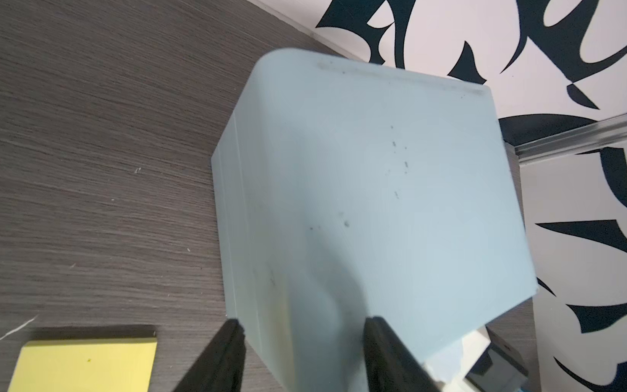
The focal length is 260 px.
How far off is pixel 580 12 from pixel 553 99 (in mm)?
179

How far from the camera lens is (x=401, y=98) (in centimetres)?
13.5

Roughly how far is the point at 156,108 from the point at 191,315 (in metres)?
0.175

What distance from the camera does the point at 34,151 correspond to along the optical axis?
17.6cm

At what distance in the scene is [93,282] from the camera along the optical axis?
183 mm

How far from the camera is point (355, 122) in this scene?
0.116m

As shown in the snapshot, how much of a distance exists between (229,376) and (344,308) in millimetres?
42

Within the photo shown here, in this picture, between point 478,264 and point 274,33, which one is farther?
point 274,33

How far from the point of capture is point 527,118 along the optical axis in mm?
526

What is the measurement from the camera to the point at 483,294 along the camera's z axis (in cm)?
14.3

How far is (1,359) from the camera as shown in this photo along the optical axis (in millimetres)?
155

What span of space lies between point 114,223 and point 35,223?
0.153ft

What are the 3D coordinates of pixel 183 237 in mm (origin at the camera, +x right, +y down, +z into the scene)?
(-115, 33, 219)

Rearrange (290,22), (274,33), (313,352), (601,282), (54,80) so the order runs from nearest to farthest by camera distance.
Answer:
1. (313,352)
2. (54,80)
3. (274,33)
4. (290,22)
5. (601,282)

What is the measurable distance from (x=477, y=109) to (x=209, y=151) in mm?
220

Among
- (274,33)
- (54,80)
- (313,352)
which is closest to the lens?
(313,352)

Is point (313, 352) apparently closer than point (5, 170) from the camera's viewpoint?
Yes

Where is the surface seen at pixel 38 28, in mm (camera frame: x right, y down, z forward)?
(-222, -126, 188)

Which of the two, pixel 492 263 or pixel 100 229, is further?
pixel 100 229

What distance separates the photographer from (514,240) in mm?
169

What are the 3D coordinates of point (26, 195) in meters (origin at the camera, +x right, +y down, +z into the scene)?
(-0.206, -0.001, 0.171)

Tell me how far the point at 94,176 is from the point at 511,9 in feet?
1.602

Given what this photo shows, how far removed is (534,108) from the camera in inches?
19.54
